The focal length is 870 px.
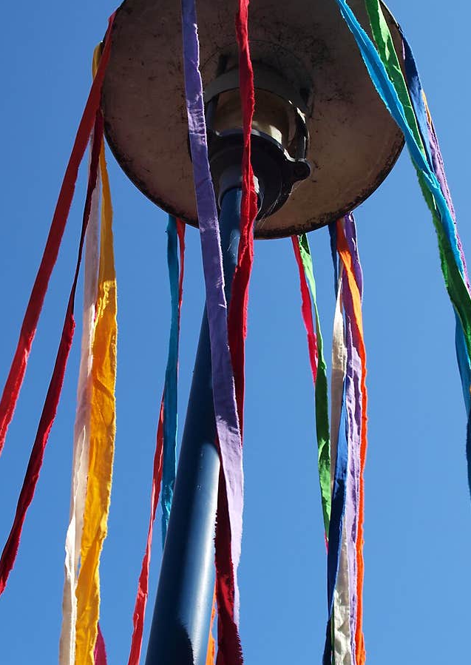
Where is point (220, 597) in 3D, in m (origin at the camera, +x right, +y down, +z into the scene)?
(-0.03, 0.58, 1.89)

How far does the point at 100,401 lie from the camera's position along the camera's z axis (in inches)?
137

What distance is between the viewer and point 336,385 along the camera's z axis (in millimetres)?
3897

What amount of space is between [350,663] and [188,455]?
0.83m

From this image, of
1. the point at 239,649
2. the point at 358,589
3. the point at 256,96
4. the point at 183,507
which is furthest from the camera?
the point at 256,96

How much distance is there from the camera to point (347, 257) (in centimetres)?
466

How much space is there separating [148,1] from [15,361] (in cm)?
191

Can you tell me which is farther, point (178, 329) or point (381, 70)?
point (178, 329)

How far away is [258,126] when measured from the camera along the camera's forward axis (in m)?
3.80

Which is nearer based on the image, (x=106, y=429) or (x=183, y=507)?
(x=183, y=507)

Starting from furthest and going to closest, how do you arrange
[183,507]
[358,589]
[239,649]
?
[358,589] > [183,507] > [239,649]

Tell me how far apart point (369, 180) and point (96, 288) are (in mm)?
1745

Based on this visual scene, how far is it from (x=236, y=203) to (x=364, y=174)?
140 cm

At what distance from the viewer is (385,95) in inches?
137

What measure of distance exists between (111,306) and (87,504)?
982 mm

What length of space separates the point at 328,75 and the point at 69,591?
282 centimetres

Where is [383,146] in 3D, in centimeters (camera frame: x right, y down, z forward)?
(79, -100, 465)

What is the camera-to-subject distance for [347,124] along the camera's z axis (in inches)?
181

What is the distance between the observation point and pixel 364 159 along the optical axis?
184 inches

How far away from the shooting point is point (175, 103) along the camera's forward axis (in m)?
4.59

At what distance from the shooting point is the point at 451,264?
3070mm

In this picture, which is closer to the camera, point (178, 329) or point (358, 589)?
point (358, 589)

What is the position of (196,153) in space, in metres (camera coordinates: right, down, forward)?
(-0.14, -0.62, 3.05)
